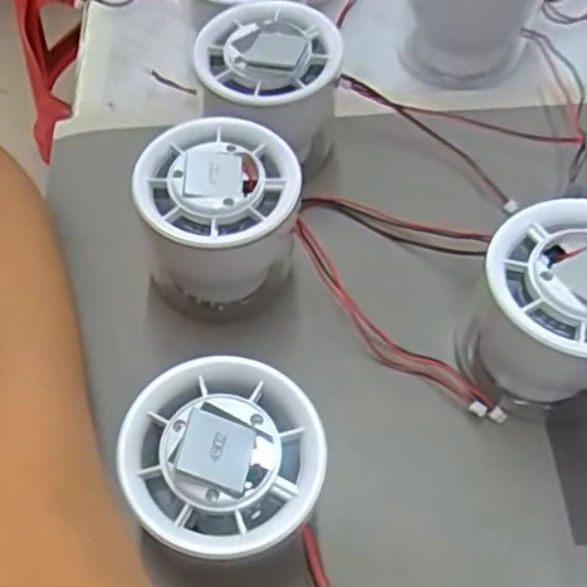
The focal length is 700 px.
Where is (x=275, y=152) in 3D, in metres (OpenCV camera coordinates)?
(-0.007, -0.049, 0.254)

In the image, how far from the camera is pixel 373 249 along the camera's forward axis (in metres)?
0.302

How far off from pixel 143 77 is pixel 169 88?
0.061 feet

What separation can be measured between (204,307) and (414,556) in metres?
0.120

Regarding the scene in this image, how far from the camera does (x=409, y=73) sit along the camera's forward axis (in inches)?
14.24

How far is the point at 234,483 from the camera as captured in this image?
0.182m

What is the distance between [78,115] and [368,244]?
0.519ft

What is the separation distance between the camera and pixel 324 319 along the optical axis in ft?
0.908

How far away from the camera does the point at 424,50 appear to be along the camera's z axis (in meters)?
0.355

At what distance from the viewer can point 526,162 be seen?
333 mm

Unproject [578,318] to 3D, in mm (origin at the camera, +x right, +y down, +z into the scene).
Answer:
(83, 8, 220)

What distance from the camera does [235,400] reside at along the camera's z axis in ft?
0.650

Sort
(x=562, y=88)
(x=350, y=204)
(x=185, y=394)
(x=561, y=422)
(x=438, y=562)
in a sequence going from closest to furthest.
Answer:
(x=185, y=394) → (x=438, y=562) → (x=561, y=422) → (x=350, y=204) → (x=562, y=88)

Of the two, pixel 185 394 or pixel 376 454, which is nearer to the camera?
pixel 185 394

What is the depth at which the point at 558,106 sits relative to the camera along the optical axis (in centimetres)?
34.3

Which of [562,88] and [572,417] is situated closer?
[572,417]

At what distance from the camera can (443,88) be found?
1.159 feet

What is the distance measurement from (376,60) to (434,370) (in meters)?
0.181

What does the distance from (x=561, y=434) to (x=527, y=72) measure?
0.587ft

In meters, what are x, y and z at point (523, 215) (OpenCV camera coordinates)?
(0.073, -0.024, 0.241)

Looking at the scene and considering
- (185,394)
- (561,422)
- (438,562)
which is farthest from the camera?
(561,422)

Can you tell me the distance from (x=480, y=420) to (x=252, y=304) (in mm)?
95

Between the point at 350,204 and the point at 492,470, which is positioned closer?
the point at 492,470
